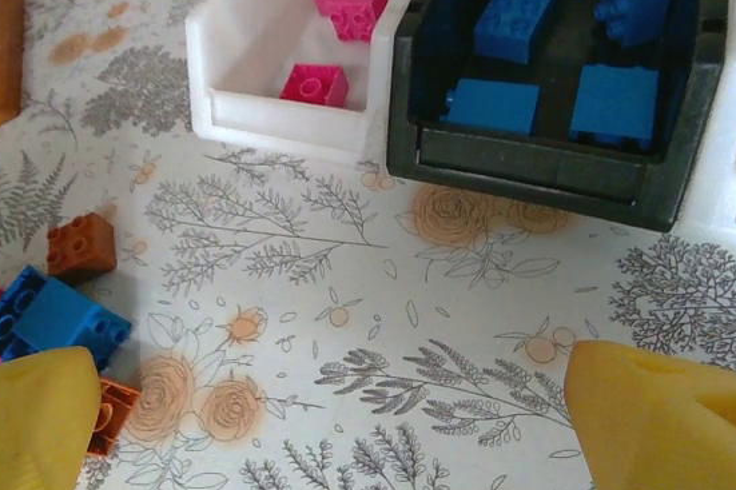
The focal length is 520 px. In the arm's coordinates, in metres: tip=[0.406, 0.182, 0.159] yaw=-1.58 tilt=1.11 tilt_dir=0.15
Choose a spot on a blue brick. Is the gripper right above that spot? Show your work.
Blue brick: at (510, 26)
Going straight down, the gripper lands at: (438, 473)
Error right in the picture ≈ 0.072 m
Error up in the picture ≈ 0.207 m
Picture right, in the arm's axes = (cos(yaw), sin(yaw)) = (cos(-1.58), sin(-1.58)) = (-0.009, -1.000)
Picture up, in the arm's axes = (-sin(yaw), cos(yaw)) = (1.000, -0.009)
Move = error right × picture right + error up × picture up = 0.072 × (-0.009, -1.000) + 0.207 × (1.000, -0.009) = (0.206, -0.074) m
Target = tip + move = (0.406, 0.182) + (0.206, -0.074) = (0.612, 0.108) m
Distance to move = √(0.206² + (-0.074)²) = 0.219 m
Lined up (within 0.02 m)? 0.219 ≥ 0.02, so no
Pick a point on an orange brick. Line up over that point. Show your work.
Orange brick: at (83, 254)
Going straight down, the gripper lands at: (438, 473)
Error right in the picture ≈ -0.179 m
Error up in the picture ≈ 0.112 m
Picture right, in the arm's axes = (cos(yaw), sin(yaw)) = (cos(-1.58), sin(-1.58)) = (-0.009, -1.000)
Picture up, in the arm's axes = (-sin(yaw), cos(yaw)) = (1.000, -0.009)
Move = error right × picture right + error up × picture up = -0.179 × (-0.009, -1.000) + 0.112 × (1.000, -0.009) = (0.114, 0.178) m
Target = tip + move = (0.406, 0.182) + (0.114, 0.178) = (0.520, 0.360) m
Distance to move = √(0.114² + 0.178²) = 0.211 m
Already lined up (within 0.02 m)? 0.211 ≥ 0.02, so no
